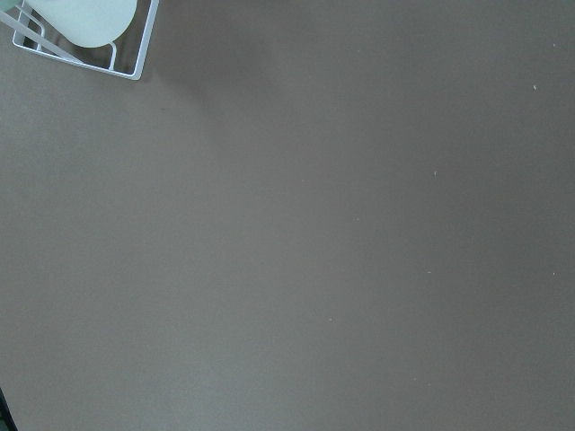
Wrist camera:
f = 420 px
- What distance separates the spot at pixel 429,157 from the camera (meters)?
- 0.423 meters
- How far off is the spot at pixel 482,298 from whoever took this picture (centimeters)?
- 42.7 centimeters
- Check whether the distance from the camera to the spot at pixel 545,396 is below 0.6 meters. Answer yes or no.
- yes
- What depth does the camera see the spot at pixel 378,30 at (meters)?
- 0.419 meters
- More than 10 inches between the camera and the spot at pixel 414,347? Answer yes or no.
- yes
